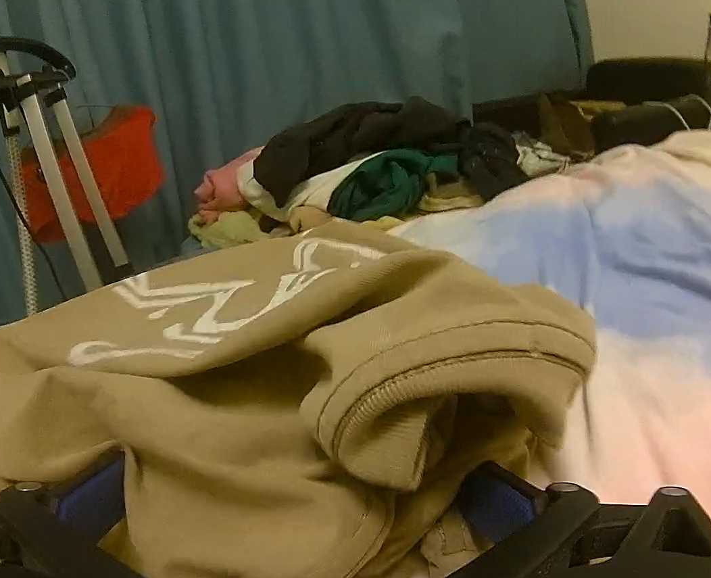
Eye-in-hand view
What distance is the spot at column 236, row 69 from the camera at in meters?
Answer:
~1.25 m
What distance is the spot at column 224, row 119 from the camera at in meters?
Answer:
~1.28 m
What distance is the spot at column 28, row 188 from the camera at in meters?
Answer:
~0.78 m
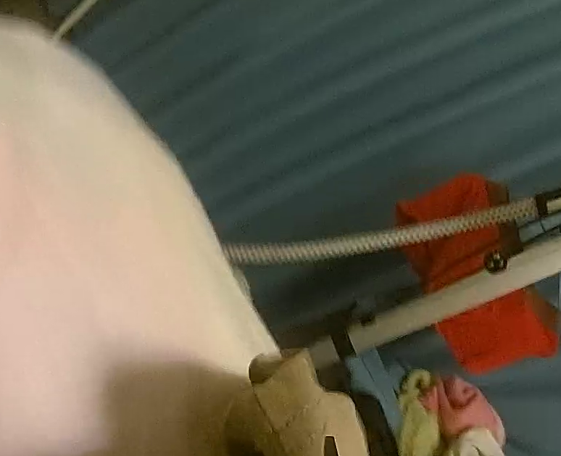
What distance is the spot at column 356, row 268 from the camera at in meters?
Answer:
~1.22 m
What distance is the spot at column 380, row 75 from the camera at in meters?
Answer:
~1.24 m
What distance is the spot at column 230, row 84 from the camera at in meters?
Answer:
~1.34 m
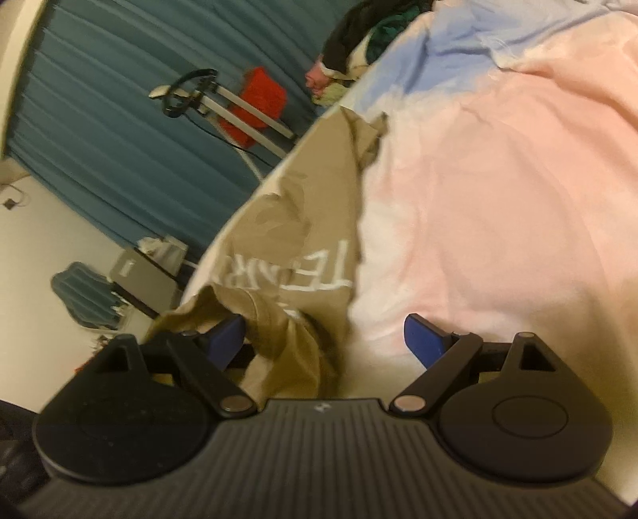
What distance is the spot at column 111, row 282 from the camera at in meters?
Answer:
~1.06 m
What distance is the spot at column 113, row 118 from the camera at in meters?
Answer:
~1.29 m
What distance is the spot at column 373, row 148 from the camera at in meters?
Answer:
~0.30 m
